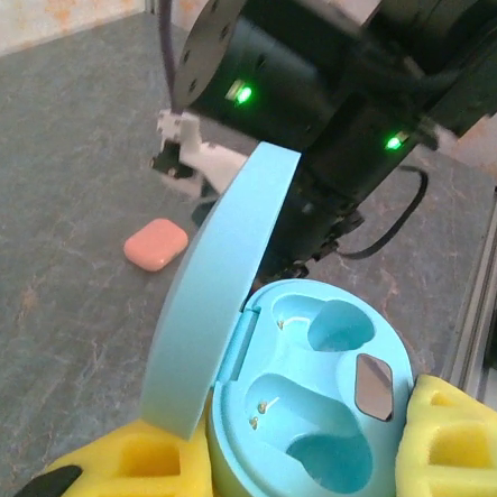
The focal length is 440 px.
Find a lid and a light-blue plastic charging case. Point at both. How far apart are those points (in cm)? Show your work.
Lid: pixel (209, 291), depth ≈ 5.9 cm
Light-blue plastic charging case: pixel (278, 352), depth ≈ 8.7 cm
Offset in the image plane ≈ 1.7 cm
Depth offset = 8.7 - 5.9 = 2.8 cm
Total distance = √(offset in the image plane² + depth offset²) = √(1.7² + 2.8²) = 3.3 cm
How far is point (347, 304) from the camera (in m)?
0.108
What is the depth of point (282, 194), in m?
0.073
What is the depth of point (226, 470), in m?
0.068
